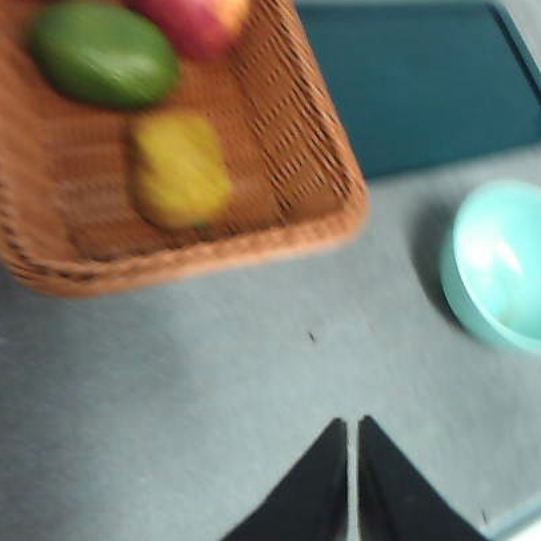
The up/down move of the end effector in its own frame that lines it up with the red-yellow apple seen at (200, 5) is 10.3 cm up.
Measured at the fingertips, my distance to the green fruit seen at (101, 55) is 29.9 cm.
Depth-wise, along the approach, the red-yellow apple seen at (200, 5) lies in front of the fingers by 29.2 cm.
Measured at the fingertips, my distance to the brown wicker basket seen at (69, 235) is 27.6 cm.
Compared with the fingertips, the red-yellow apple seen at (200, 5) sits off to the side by 9.2 cm to the left.
